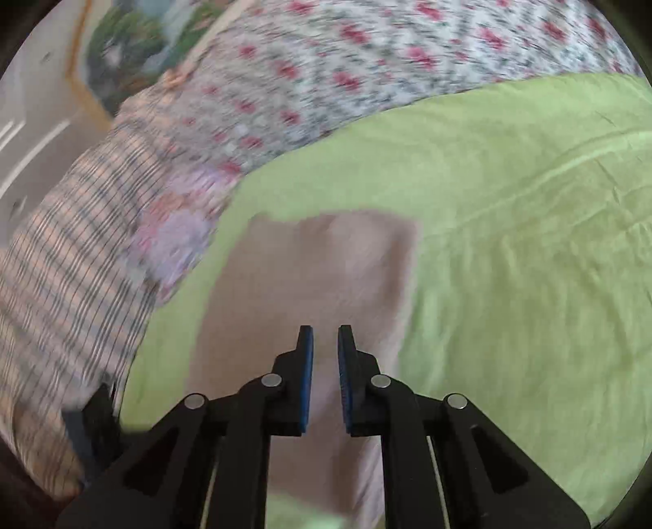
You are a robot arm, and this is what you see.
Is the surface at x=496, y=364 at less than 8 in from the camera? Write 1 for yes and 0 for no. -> 1
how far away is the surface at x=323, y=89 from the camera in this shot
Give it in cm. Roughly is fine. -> Estimated at 39 cm.
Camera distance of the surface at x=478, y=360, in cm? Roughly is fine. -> I'd estimate 15 cm.
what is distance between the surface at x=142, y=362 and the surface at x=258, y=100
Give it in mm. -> Somewhere around 632 mm.
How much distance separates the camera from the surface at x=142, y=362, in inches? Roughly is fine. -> 17 in from the camera.
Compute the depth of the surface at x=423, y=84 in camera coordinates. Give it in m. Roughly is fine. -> The camera is 0.32 m from the surface at x=423, y=84.
